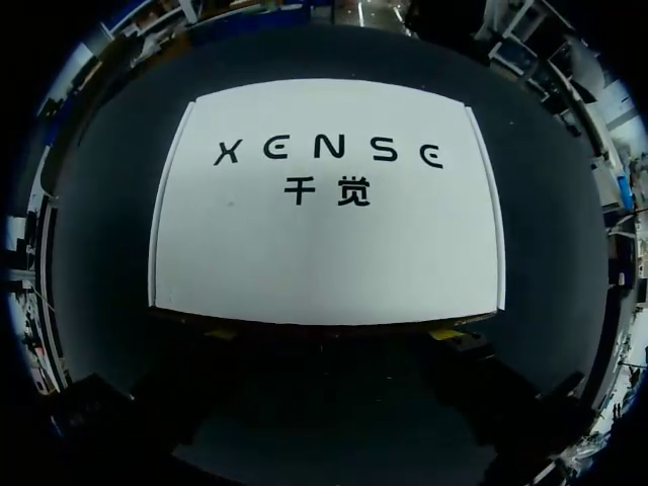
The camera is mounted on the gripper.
The range from the camera to the surface at column 354, row 69 is 155 millimeters.
Comparing the surface at column 465, row 100 with the surface at column 324, row 422, the object at greater depth is the surface at column 465, row 100.
Between the surface at column 465, row 100 and the surface at column 324, row 422, the distance is 333 millimeters.
The Euclidean distance from the surface at column 500, row 141 to the surface at column 354, row 69 measures 172 millimeters.
Looking through the camera, the surface at column 387, row 75 is about 155 millimeters away.
The estimated depth of the surface at column 185, row 107 from the camera is 148 millimeters.
The camera's distance to the surface at column 483, row 118 comes out to 157 millimeters.
The picture puts the surface at column 500, row 141 at a depth of 155 millimeters.
